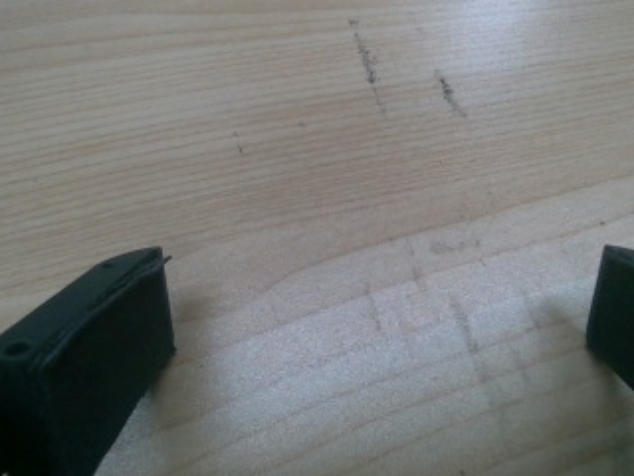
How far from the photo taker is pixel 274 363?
9.7 centimetres

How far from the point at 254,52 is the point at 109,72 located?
4.6cm

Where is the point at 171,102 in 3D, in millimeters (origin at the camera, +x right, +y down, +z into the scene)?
(-44, -41, 132)

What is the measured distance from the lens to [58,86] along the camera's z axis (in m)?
0.136

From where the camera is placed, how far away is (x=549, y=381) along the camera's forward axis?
0.093m

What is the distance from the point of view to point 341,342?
0.323ft

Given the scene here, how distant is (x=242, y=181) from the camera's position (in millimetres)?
118

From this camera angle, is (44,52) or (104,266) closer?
(104,266)

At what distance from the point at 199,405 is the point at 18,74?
4.76 inches

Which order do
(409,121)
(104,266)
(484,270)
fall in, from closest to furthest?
(104,266), (484,270), (409,121)

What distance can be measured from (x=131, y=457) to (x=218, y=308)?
0.115 feet

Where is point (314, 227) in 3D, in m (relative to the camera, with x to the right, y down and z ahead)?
(-0.001, -0.003, 0.112)

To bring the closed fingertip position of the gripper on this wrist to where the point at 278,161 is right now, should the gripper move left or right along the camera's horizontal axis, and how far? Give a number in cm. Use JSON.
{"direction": "left", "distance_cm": 2.5}

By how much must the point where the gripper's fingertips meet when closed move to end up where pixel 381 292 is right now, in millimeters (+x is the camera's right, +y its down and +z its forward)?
(2, 6, -10)

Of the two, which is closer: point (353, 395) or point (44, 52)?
point (353, 395)

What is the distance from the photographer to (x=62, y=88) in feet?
0.447

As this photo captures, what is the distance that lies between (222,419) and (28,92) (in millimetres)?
117

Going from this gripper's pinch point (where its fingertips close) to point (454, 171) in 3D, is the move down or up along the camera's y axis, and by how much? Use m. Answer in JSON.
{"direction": "up", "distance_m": 0.026}

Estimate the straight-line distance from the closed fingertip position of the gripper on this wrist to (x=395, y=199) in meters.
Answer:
0.019

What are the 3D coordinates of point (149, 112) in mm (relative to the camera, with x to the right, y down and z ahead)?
(-50, -38, 131)

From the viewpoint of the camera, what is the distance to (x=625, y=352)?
7.2cm

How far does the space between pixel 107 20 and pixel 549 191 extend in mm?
152

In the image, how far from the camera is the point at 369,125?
0.411 ft

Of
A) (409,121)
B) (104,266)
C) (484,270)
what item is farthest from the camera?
(409,121)

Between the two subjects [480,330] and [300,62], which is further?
[300,62]

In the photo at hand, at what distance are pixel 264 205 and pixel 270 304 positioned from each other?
0.027 metres

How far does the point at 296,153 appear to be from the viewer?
0.122m
